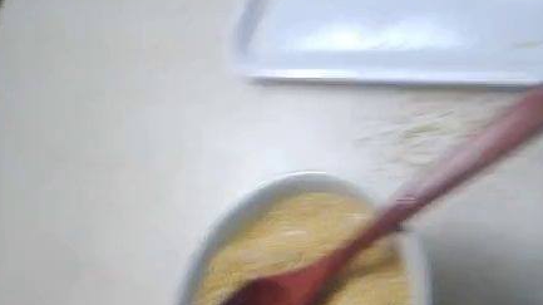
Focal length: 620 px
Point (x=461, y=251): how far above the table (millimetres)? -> Approx. 0 millimetres.
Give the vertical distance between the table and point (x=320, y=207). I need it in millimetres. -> Approx. 46 millimetres.
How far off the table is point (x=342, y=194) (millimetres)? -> Approx. 48 millimetres.
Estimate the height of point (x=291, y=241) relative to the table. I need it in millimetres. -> Approx. 45 millimetres.
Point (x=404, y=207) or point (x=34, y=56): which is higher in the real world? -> Point (x=404, y=207).
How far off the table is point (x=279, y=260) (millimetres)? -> Approx. 44 millimetres.
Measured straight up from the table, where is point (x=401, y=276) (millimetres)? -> Approx. 48 millimetres.
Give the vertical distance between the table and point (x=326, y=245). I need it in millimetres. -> Approx. 46 millimetres.
